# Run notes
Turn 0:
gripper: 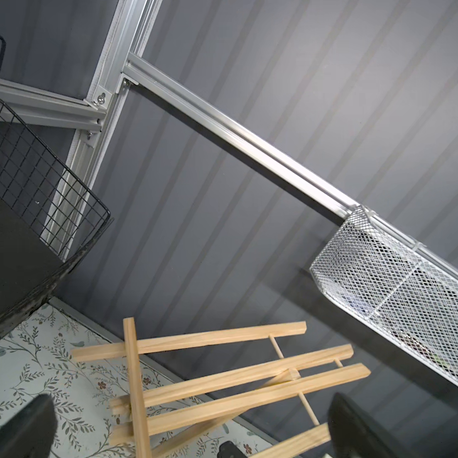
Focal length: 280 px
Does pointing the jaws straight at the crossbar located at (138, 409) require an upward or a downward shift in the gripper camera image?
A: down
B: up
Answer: A
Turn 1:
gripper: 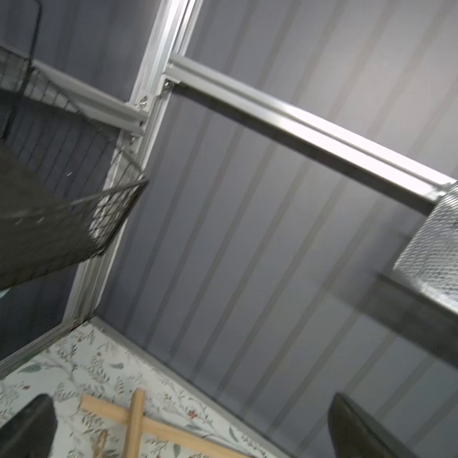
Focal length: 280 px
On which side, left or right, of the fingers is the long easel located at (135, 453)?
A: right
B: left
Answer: B
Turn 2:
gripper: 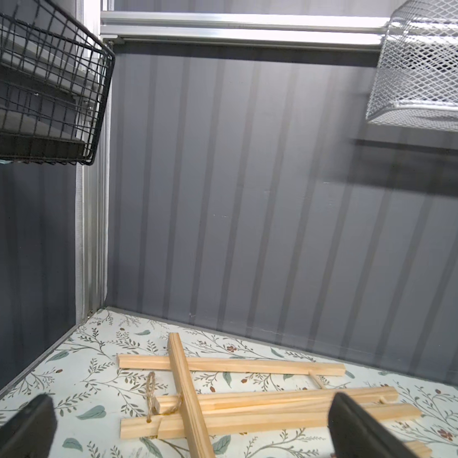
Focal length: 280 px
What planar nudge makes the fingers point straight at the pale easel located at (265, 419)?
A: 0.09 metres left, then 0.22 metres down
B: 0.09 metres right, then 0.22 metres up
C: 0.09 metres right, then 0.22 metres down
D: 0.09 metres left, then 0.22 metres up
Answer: C
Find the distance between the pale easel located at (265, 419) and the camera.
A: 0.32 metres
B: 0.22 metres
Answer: A
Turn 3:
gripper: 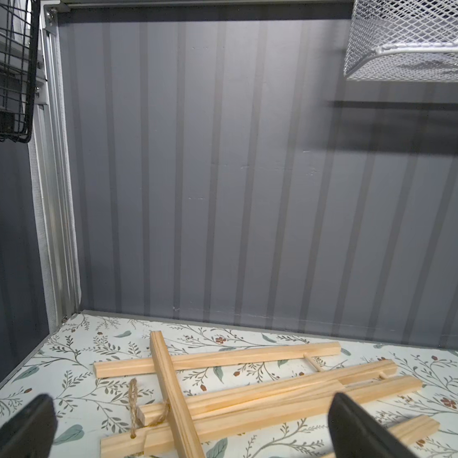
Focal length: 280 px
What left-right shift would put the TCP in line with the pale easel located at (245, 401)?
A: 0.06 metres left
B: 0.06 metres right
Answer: B
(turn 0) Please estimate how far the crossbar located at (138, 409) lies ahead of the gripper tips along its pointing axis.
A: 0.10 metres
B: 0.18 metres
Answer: A
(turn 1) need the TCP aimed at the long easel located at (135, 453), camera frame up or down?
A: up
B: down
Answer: B
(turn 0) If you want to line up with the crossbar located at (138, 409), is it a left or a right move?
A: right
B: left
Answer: B
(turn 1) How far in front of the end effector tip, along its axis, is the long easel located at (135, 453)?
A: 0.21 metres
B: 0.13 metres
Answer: B
